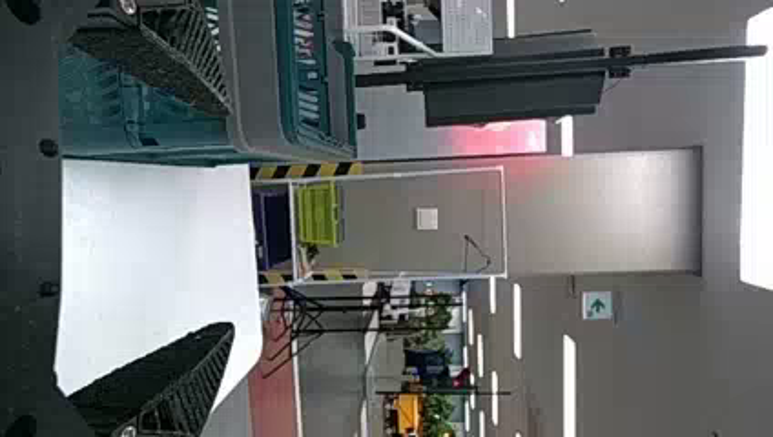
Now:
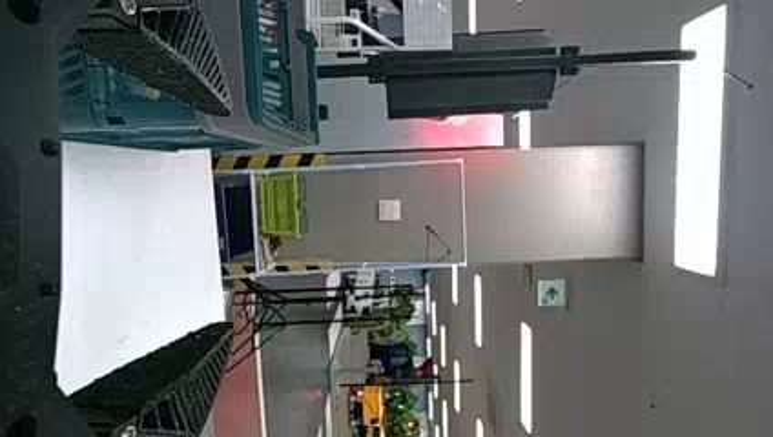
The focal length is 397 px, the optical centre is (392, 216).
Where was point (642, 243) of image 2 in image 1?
[701, 255]
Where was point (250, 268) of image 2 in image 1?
[288, 276]
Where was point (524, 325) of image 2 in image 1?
[567, 337]
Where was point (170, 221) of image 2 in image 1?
[208, 237]
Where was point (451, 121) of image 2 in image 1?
[490, 127]
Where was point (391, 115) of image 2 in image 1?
[428, 123]
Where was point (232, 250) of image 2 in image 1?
[270, 258]
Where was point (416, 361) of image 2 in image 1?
[452, 370]
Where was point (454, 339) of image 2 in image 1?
[492, 349]
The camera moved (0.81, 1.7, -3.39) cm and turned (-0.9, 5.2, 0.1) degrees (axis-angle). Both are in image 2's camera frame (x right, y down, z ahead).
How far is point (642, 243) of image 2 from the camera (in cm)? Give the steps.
In image 1: (701, 255)
Lens distortion: small
Corrected for the turn = (701, 255) rotated by (0.9, -5.2, -0.1) degrees = (647, 246)
Parallax in x = 647 - 642 = 5 px, too small to triangulate
Estimated depth: about 240.8 cm
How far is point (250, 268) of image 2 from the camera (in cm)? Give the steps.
In image 1: (288, 276)
Lens distortion: small
Corrected for the turn = (288, 276) rotated by (0.9, -5.2, -0.1) degrees = (249, 271)
Parallax in y = 271 - 268 = 3 px, too small to triangulate
Estimated depth: about 231.8 cm
